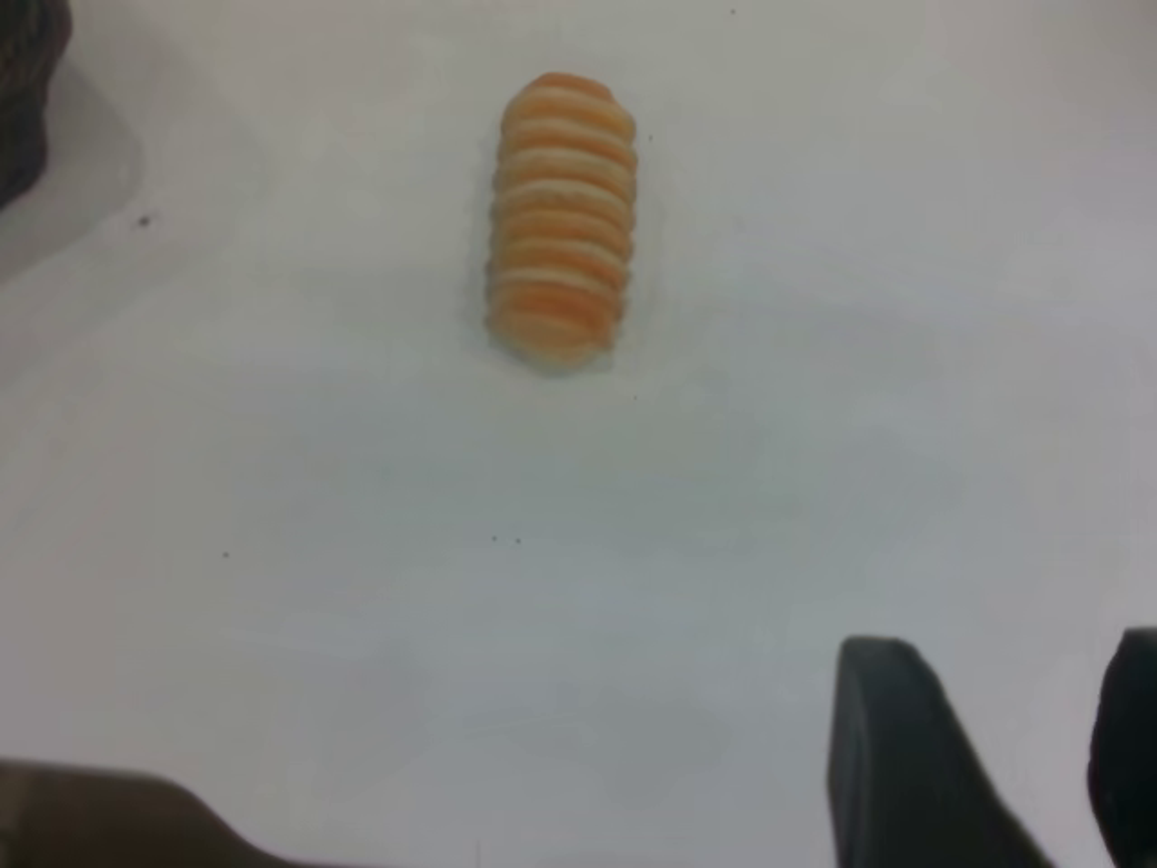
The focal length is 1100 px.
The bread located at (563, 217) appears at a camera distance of 0.46 m.
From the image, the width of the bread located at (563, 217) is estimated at 0.06 m.
